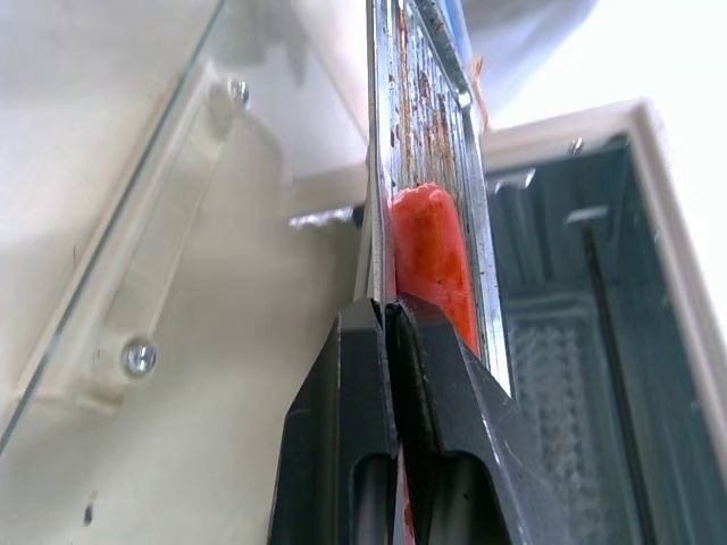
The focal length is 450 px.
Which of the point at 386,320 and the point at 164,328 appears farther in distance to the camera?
the point at 164,328

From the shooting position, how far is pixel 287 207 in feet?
0.900

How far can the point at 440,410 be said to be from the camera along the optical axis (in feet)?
0.201

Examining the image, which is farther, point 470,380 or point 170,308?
point 170,308

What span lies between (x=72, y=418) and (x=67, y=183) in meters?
0.077

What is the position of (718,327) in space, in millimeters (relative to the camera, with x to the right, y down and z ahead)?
(138, 21, 170)

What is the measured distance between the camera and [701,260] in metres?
0.182

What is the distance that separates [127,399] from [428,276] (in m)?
0.113

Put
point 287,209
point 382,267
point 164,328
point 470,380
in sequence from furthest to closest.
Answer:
point 287,209, point 164,328, point 382,267, point 470,380

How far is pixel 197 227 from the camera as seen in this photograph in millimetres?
202

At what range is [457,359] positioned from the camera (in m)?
0.069

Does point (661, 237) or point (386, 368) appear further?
point (661, 237)

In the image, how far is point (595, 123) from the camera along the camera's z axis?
23.5 centimetres

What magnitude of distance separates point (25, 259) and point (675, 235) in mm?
245

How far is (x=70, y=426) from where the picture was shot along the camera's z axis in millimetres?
134

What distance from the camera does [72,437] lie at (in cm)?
13.4

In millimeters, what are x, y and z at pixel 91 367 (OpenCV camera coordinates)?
(-86, 31, 143)

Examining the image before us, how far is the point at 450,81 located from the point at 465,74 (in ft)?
0.068

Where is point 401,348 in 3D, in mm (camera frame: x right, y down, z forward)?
(7, 13, 77)

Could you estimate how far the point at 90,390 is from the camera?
0.465 feet

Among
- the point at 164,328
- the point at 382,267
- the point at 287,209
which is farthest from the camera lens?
the point at 287,209

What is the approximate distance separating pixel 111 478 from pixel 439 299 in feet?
0.397

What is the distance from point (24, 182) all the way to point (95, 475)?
0.095 m
